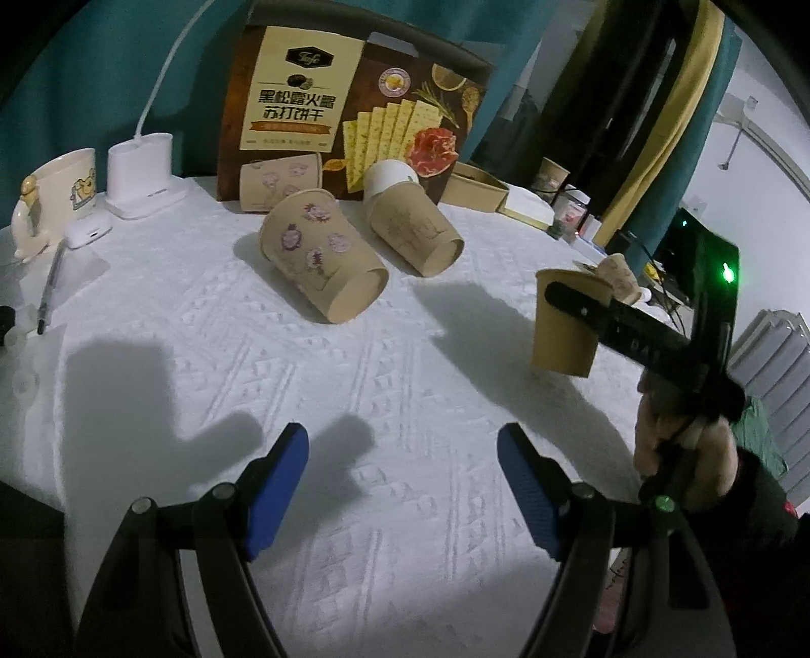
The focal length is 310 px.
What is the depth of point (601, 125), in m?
0.776
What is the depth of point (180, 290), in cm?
19.3
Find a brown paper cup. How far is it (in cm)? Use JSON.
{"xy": [308, 238], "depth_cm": 19.3}
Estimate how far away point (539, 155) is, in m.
1.035
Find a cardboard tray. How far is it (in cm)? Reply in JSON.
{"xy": [471, 188], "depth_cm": 48.0}
